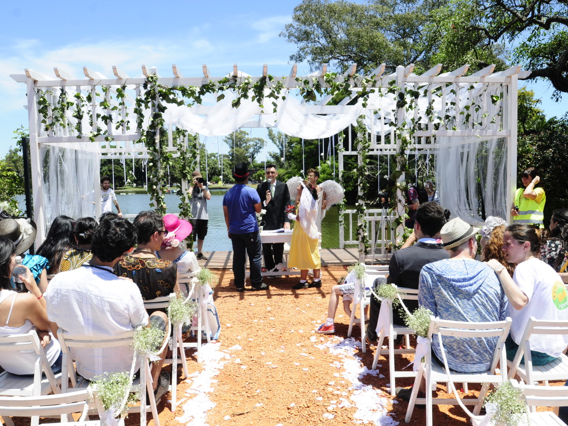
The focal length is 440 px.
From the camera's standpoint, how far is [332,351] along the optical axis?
4.14 m

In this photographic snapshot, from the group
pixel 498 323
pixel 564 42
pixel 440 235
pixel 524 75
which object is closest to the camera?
pixel 498 323

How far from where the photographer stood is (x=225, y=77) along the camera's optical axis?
20.6 ft

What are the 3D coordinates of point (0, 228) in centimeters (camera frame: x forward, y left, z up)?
(347, 222, -12)

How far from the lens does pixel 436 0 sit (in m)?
23.9

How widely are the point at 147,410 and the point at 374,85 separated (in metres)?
5.41

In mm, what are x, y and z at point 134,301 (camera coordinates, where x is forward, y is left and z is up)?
(2535, 859, -507)

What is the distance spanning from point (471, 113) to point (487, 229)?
9.26 ft

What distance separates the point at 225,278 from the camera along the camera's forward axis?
7.25 m

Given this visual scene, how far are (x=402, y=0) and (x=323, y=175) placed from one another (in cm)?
1207

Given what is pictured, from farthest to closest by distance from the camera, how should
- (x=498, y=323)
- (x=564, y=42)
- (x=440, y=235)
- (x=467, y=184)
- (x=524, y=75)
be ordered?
(x=564, y=42)
(x=467, y=184)
(x=524, y=75)
(x=440, y=235)
(x=498, y=323)

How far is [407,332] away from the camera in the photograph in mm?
3378

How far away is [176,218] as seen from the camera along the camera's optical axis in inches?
169

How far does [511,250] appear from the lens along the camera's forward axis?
289cm

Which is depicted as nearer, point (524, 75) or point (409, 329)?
point (409, 329)

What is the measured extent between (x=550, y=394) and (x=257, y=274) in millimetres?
4813

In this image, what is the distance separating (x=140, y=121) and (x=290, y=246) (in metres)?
2.87

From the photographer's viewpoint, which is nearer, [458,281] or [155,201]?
[458,281]

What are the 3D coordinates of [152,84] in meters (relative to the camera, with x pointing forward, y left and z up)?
(6.19, 1.84, 1.80)

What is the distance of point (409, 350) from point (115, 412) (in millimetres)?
2382

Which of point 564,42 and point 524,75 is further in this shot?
point 564,42

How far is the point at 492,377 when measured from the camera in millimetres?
2618

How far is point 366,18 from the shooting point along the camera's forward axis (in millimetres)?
23549
